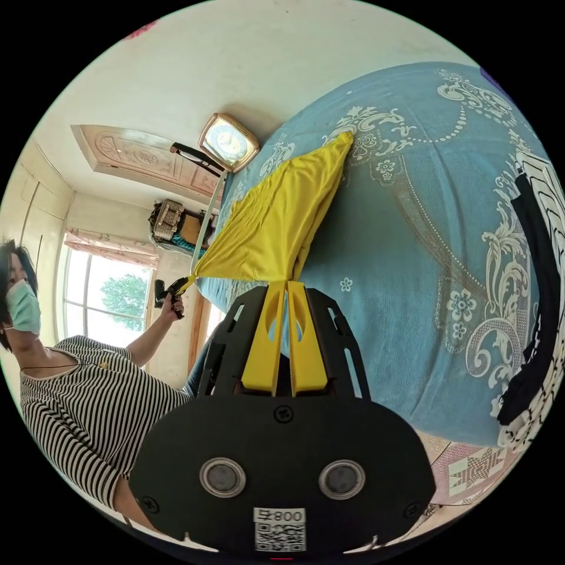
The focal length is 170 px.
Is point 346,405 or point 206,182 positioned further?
point 206,182

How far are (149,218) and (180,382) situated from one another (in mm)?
3097

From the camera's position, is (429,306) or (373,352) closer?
(429,306)

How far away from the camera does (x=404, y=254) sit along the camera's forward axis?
7.16 inches

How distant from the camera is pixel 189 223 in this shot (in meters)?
2.01

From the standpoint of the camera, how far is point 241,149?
0.75m

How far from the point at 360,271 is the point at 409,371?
15.3 cm

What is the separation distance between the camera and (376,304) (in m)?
0.20

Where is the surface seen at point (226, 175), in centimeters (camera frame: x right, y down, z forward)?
(-39.9, -76.3, 94.8)

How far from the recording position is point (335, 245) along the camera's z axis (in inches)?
10.84

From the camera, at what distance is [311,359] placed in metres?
0.07

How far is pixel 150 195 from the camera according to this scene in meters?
1.57

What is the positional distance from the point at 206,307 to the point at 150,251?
1.44 m

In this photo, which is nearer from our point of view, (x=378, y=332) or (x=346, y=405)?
(x=346, y=405)

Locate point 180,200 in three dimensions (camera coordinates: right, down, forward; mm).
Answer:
(-1336, -1110, 1711)

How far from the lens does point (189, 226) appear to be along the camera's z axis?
6.594 feet

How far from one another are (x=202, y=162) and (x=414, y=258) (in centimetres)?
146.3

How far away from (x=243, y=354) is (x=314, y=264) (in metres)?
0.26

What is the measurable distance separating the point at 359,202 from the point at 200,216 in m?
2.46

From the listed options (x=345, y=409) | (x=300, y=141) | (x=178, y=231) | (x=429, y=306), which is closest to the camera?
(x=345, y=409)

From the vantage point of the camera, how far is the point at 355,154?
0.870 ft

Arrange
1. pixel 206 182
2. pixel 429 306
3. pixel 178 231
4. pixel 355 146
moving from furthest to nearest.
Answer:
1. pixel 178 231
2. pixel 206 182
3. pixel 355 146
4. pixel 429 306

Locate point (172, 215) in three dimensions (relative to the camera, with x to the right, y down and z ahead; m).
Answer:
(-1.458, -0.926, 1.730)
